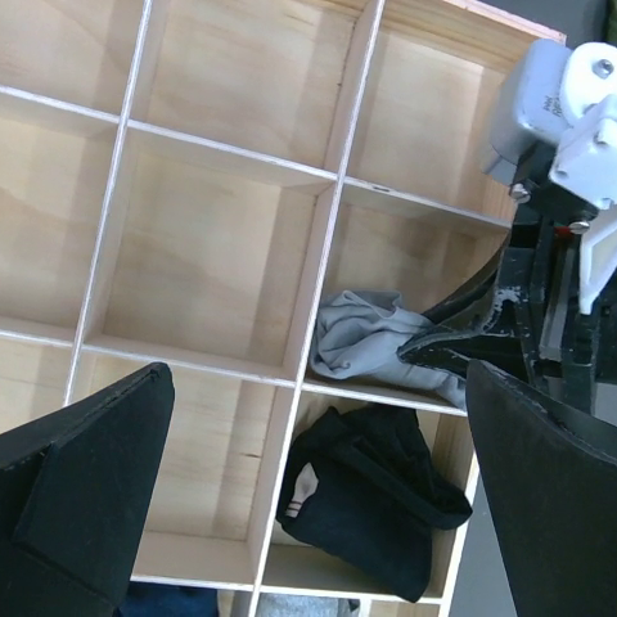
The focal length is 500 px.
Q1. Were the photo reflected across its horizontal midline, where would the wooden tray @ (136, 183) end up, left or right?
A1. Left.

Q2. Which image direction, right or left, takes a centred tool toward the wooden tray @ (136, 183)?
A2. Left.

